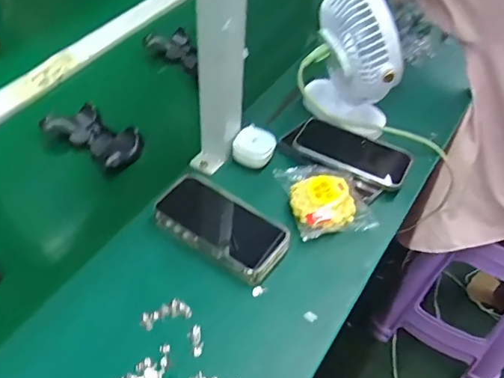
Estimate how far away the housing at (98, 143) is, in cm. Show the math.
Edge pixels: (47, 115), (127, 167)
Real span ≈ 14.0 cm
Span in the image = √((127 - 47)² + (167 - 115)²) = 95 px
Focal length ≈ 480 px
Depth = focal length · real span / span in the image = 480 · 14.0 / 95 = 70.7 cm
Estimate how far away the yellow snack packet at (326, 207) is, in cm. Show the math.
Edge pixels: (275, 172), (377, 225)
Real span ≈ 15.0 cm
Span in the image = √((377 - 275)² + (225 - 172)²) = 115 px
Depth = focal length · real span / span in the image = 480 · 15.0 / 115 = 62.6 cm
